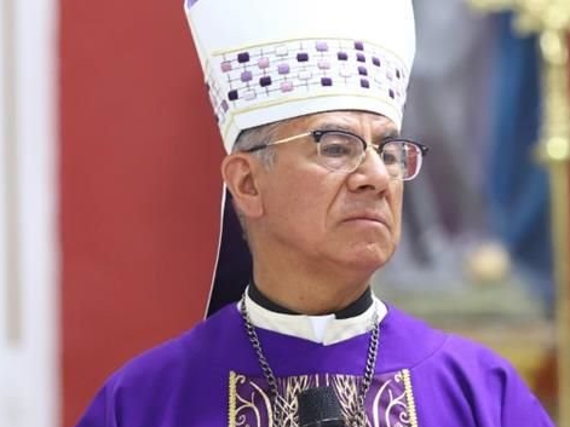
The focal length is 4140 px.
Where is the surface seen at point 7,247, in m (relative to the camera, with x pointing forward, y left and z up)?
(13.23, 0.89, -0.11)

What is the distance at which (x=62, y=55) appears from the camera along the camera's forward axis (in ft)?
44.4

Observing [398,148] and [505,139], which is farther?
[505,139]

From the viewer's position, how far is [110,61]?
13.4 meters

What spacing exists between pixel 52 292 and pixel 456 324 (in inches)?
63.1

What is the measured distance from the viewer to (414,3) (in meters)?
12.9

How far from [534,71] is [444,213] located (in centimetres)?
52

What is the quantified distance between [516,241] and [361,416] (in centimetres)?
633

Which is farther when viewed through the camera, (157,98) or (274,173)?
(157,98)

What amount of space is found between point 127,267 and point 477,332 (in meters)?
1.45

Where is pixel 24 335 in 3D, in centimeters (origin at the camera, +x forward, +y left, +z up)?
(1327, 83, -39)

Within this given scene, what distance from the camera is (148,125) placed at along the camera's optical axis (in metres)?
13.3

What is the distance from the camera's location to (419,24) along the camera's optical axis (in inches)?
506

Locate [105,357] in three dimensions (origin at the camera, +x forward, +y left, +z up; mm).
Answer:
(13338, 577, -464)

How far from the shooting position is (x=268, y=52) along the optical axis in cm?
688

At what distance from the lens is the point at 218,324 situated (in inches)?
274

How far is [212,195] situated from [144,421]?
665cm

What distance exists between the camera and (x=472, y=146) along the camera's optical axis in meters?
13.0

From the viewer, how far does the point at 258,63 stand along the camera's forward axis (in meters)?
6.87

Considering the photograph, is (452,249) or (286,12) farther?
(452,249)

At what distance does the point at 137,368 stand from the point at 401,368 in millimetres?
436
